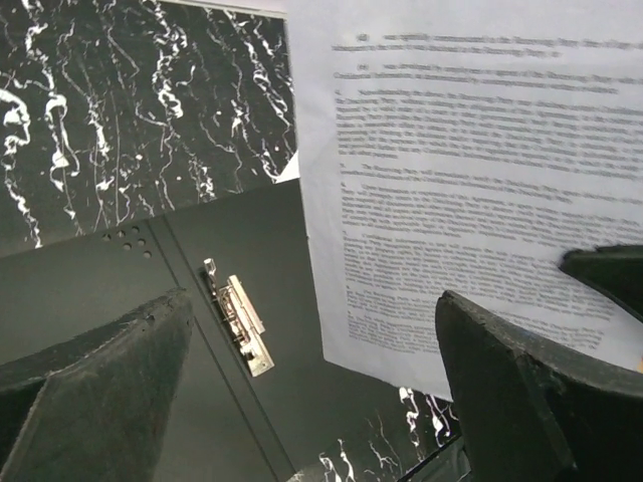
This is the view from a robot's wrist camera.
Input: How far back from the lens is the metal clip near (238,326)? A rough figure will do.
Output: The metal clip near (238,326) sits about 463 mm away.
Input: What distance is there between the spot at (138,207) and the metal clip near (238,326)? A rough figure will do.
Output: It comes to 168 mm.
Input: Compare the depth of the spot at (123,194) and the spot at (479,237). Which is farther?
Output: Farther: the spot at (123,194)
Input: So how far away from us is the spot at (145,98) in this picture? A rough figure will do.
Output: I'd estimate 529 mm.
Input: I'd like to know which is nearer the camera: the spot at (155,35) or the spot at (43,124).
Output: The nearer one is the spot at (43,124).
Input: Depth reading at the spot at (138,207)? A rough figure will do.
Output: Approximately 466 mm.
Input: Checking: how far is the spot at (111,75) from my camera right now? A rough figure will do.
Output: It's 519 mm away.
